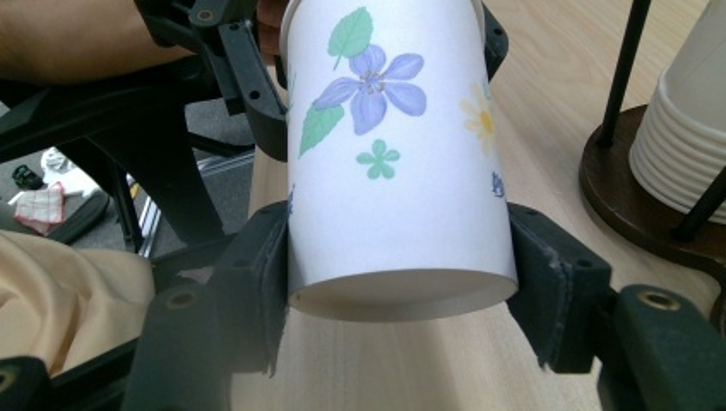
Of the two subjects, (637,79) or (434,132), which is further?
(637,79)

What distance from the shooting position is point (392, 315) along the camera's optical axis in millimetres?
95

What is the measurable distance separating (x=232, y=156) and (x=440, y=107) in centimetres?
139.9

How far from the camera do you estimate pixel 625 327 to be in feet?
0.199

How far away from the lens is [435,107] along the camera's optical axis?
0.074m

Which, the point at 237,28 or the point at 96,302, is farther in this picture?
the point at 96,302

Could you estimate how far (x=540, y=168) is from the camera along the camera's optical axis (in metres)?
0.220

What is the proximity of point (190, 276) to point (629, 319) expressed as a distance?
0.360 meters

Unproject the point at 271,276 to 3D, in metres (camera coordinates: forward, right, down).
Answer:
(0.072, -0.017, 0.014)

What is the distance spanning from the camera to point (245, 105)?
4.13 inches

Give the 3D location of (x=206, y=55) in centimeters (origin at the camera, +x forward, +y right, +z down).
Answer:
(12.1, -5.1, -4.9)

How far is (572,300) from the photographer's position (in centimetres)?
6.8

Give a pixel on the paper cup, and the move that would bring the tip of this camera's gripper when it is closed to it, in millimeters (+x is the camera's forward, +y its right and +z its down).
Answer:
(394,154), offset (-42, -3, -18)

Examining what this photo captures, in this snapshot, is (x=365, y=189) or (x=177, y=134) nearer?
(x=365, y=189)

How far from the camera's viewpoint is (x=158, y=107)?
341 mm

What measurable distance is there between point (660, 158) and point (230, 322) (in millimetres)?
191

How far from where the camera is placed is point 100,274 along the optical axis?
0.285 metres

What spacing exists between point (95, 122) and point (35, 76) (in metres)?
0.055
